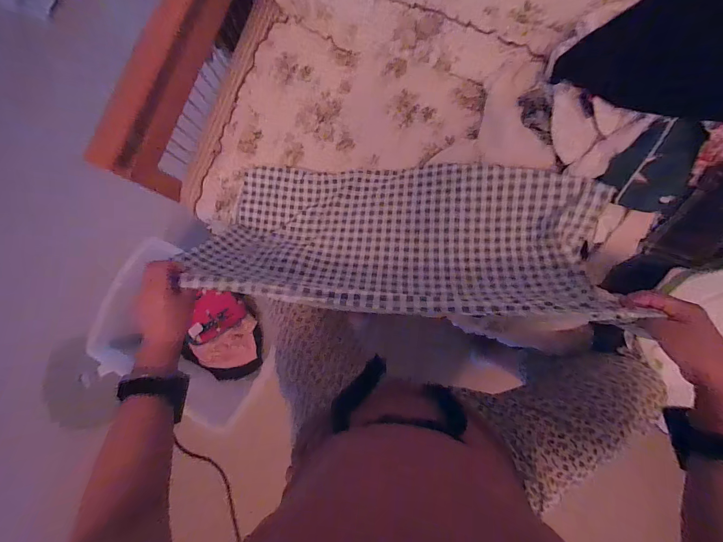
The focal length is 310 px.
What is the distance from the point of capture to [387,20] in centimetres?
62.3

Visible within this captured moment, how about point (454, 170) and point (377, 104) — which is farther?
point (377, 104)

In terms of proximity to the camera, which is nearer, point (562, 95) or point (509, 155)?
point (562, 95)

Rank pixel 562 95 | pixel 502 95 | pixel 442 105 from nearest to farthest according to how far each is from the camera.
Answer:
pixel 562 95
pixel 502 95
pixel 442 105

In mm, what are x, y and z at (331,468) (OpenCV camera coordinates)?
(-39, 252, 394)

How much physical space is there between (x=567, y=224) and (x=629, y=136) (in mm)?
150

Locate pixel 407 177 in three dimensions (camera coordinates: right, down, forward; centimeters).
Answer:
(9.3, -19.1, 63.1)

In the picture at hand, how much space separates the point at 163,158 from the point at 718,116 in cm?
91.3

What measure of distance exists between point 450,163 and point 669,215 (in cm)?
35.5

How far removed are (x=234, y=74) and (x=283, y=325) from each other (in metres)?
0.564

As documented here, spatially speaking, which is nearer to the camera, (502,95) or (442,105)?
(502,95)

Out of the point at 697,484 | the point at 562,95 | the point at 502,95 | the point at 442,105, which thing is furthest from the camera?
the point at 442,105

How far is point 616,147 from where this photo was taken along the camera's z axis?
491 mm

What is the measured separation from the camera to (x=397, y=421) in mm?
428

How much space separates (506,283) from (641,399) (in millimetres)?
285

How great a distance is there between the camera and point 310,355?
1.728 feet

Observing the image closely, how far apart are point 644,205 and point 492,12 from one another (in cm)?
42.8

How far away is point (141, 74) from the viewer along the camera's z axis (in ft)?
1.828

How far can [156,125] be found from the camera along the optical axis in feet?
1.970

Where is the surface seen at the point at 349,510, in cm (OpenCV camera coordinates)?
(-1.5, 29.2, 37.7)

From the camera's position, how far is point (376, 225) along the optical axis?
62.1cm

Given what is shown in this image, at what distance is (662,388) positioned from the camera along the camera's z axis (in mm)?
534

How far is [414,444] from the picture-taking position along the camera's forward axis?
0.414 meters
